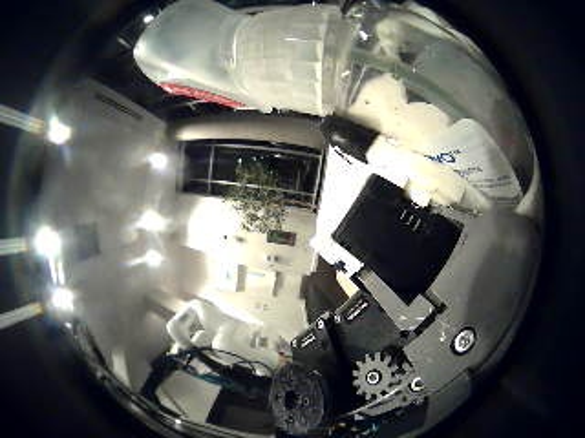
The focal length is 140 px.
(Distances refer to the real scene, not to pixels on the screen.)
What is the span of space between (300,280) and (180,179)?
4584 mm

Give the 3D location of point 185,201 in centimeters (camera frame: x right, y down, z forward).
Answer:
(-299.1, -37.2, 344.2)

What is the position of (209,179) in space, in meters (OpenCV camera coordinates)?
(-2.238, -0.976, 3.523)

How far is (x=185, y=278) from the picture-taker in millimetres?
3506

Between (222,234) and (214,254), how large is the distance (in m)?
0.635

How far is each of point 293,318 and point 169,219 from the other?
438.3 cm

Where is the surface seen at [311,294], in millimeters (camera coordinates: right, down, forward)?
(547, 1965, 3097)

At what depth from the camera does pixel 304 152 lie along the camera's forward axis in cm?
331.6

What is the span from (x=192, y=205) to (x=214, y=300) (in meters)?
2.957

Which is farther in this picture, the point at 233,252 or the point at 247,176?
the point at 233,252

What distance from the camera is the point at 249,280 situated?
3790mm

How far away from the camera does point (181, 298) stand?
10.954ft

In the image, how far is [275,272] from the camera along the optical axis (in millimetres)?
3836

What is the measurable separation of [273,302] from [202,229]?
2969 millimetres

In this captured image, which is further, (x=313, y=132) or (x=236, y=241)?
(x=236, y=241)

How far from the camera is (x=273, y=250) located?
11.696 ft

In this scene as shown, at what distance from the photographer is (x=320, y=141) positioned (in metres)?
2.417

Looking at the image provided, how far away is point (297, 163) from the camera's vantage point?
3.647 metres

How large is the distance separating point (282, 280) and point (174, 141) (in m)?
4.911

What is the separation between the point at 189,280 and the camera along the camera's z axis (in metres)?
3.514

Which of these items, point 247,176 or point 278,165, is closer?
point 247,176
